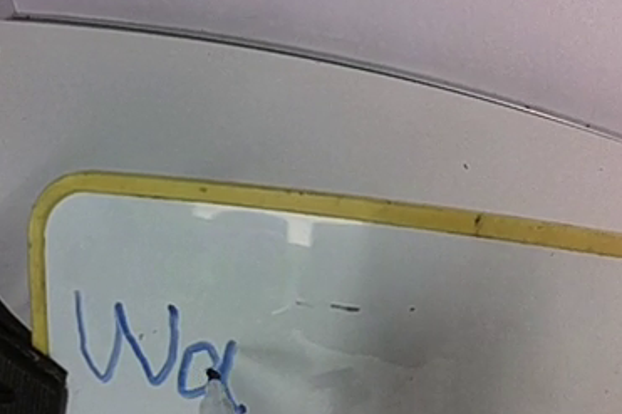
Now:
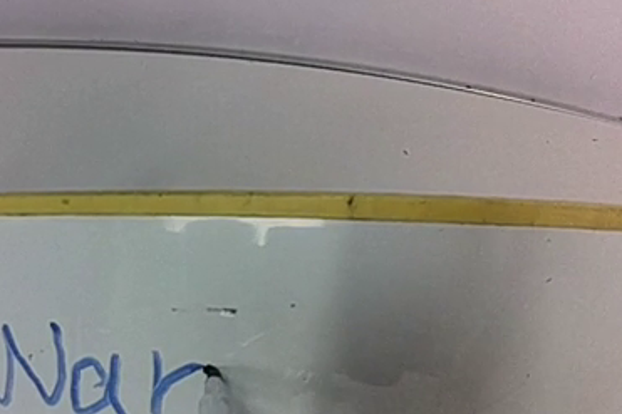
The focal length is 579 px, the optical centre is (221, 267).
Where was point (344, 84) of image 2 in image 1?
[408, 93]
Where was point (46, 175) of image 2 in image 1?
[109, 155]
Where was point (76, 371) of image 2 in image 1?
[188, 354]
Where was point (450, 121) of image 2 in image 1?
[509, 140]
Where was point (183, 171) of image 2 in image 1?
[249, 164]
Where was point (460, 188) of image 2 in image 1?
[516, 206]
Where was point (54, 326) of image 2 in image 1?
[172, 308]
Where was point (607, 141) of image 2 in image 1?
out of view
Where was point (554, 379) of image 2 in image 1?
out of view
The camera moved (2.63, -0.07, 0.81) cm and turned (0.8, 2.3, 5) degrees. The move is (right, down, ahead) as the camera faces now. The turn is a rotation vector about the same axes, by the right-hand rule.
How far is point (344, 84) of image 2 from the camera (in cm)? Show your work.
In image 1: (408, 93)
Lens distortion: too large to triangulate
Depth ≈ 49.7 cm
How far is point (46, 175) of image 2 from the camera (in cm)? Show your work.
In image 1: (109, 155)
Lens distortion: too large to triangulate
Depth ≈ 47.8 cm
